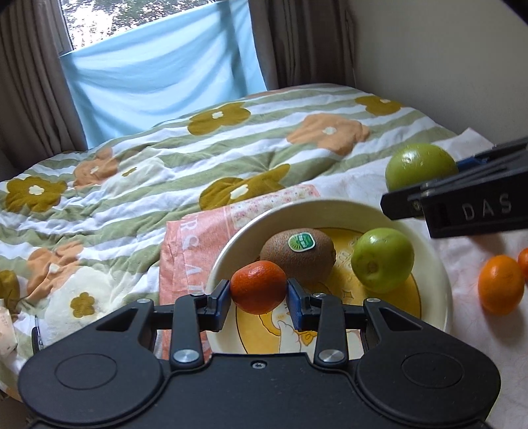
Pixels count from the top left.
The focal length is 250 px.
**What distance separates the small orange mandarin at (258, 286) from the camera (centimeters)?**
12.9 centimeters

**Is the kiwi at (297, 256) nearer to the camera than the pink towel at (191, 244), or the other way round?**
The kiwi

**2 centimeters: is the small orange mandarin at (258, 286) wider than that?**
Yes

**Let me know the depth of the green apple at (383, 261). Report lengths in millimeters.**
162 millimeters

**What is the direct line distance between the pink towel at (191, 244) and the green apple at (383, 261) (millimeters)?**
188 millimeters

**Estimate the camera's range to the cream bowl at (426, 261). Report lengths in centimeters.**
17.6 centimeters

